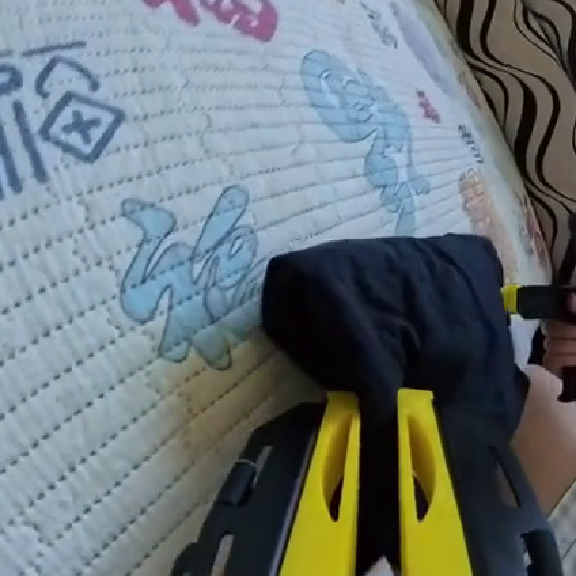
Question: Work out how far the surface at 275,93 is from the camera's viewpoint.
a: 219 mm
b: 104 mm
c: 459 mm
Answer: a

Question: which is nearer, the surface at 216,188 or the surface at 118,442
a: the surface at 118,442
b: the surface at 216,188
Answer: a

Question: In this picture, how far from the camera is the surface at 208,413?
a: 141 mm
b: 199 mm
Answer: a

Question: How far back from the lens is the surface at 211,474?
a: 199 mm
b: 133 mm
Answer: b

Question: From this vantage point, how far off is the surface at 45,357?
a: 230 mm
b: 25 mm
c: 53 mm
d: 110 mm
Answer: d

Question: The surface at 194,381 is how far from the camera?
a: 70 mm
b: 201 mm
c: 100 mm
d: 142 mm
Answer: d

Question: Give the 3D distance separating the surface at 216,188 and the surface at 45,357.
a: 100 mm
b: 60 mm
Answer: a

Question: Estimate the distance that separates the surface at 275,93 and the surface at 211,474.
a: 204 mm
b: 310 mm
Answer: a

